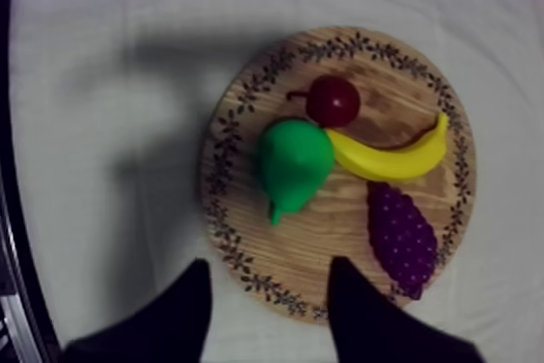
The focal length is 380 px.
Looking at the pear, how wide is it (mm)? Return JSON.
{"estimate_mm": 63}

How much distance separates the camera from the pear (mm)? Return JSON.
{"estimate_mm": 305}

What depth would a depth sensor at the camera report for the banana (mm)? Return JSON.
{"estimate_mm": 336}

